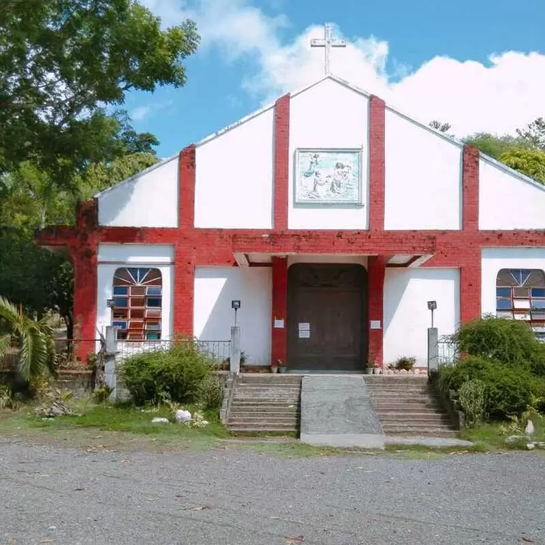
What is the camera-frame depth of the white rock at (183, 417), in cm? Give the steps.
Edges: (174, 416), (191, 416)
Physical size across the line of sight ≈ 34.6 cm
Apparent size = 191 - 174 = 17 px
Focal length ≈ 790 px
Depth = focal length × physical size / apparent size = 790 × 34.6 / 17 = 1607.9 cm
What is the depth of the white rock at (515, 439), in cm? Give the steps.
Edges: (505, 439), (523, 439)
Physical size across the line of sight ≈ 32.6 cm
Apparent size = 523 - 505 = 18 px
Depth = focal length × physical size / apparent size = 790 × 32.6 / 18 = 1430.8 cm
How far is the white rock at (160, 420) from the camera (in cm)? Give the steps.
Edges: (151, 419), (169, 420)
Physical size across the line of sight ≈ 34.1 cm
Apparent size = √((169 - 151)² + (420 - 419)²) = 18 px
Depth = focal length × physical size / apparent size = 790 × 34.1 / 18 = 1496.6 cm
